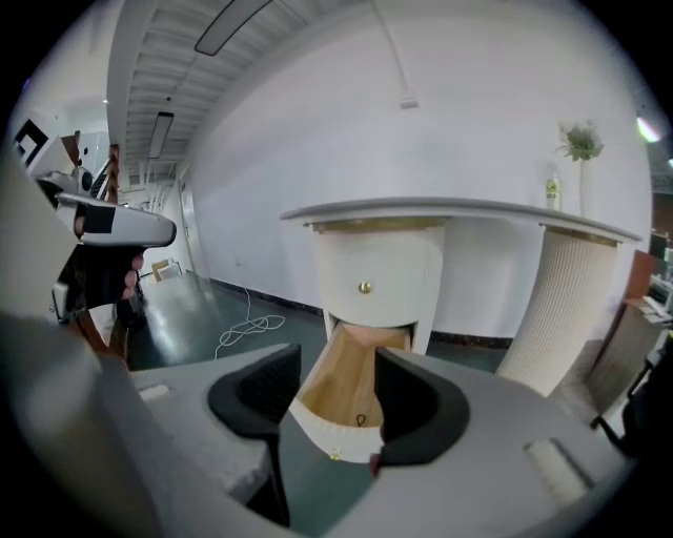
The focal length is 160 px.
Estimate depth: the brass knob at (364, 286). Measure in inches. 12.9 in.
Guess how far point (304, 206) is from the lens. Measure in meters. 0.996 m.
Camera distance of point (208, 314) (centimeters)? 135.0 cm.
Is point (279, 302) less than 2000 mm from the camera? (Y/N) Y.
